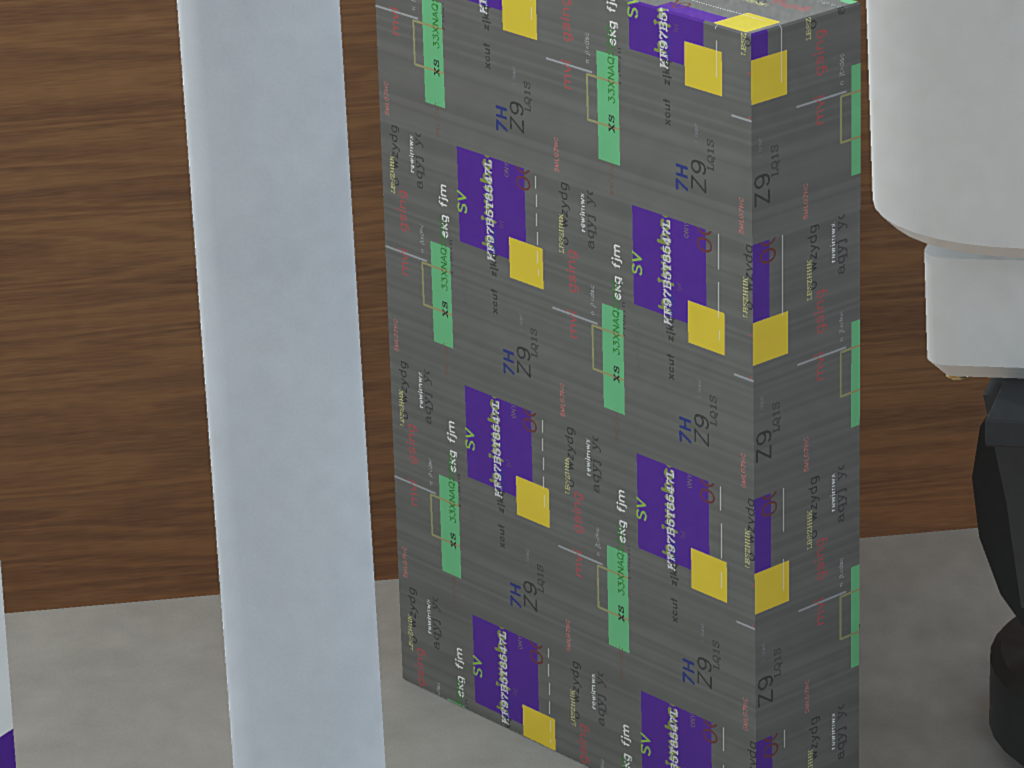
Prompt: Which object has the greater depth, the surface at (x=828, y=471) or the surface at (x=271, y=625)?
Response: The surface at (x=828, y=471)

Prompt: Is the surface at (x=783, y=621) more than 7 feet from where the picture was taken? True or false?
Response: False

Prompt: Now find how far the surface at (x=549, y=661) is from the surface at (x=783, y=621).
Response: 0.4 feet

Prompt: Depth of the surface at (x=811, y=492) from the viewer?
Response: 5.1 feet

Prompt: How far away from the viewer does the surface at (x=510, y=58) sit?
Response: 5.2 feet

